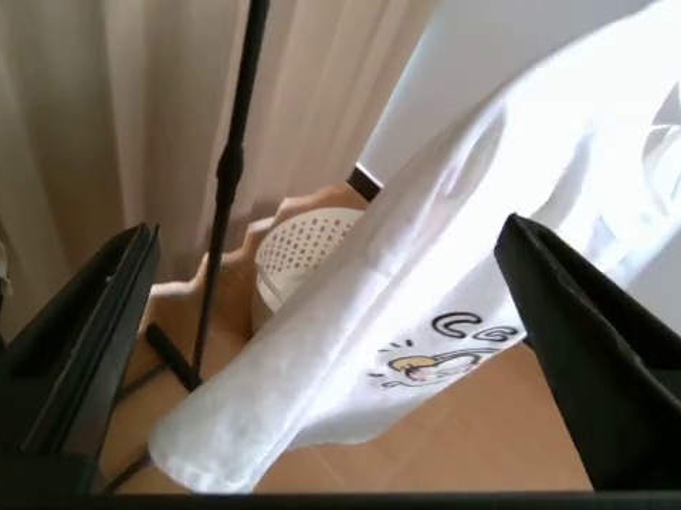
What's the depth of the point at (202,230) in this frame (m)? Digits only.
1.22
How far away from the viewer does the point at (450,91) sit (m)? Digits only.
1.39
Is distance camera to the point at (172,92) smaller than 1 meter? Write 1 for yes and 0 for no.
1
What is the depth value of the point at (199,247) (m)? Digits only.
1.27
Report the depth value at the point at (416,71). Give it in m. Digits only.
1.43
